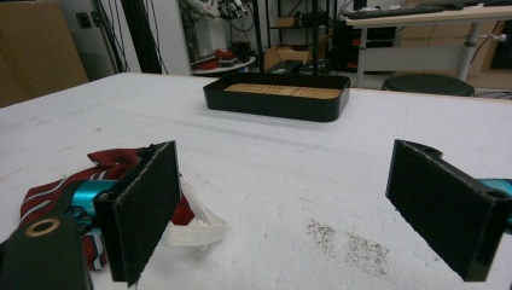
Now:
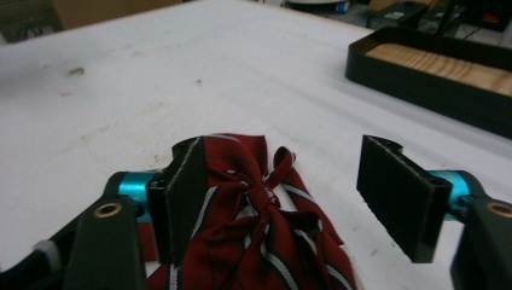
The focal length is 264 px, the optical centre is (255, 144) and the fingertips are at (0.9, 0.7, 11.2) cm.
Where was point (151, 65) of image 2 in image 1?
[57, 127]
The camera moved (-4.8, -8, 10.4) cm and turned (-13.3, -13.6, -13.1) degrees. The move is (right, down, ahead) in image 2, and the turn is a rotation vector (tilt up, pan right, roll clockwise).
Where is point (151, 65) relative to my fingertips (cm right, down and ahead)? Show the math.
Match in image 1: (57, 127)
Lens distortion: small
With the camera's turn undone = (57, 127) rotated by (13.3, 13.6, 13.1) degrees = (148, 35)
Parallax in y = 35 - 65 = -30 px
Pixels from centre = 35 - 144 = -109 px
Depth = (focal length · move down - pixels from centre · move ahead) / parallax = (264 · (-8) - (-109) · 10.4) / (-30) = (-2112 - (-1133.6)) / (-30) = -978.4 / (-30) = 32.6 cm
Right of the camera ≈ -13.0 cm
Down from the camera ≈ -9.9 cm
Offset = (right, down, depth) - fingertips = (-13.0, -9.9, 32.6) - (0.9, 0.7, 11.2) = (-13.9, -10.6, 21.4) cm
If I closed now, would that point be between the fingertips? no
